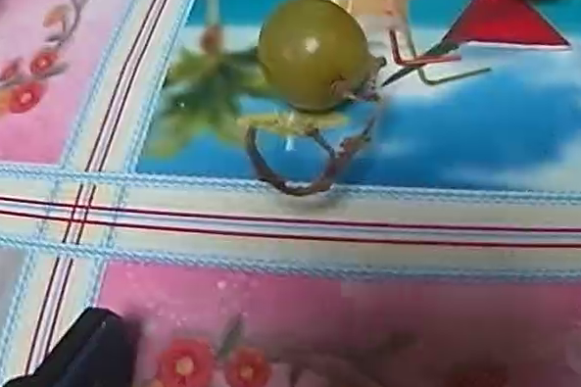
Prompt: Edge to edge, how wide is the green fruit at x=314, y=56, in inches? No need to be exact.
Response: 1 in

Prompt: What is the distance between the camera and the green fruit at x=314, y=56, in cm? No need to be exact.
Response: 13 cm

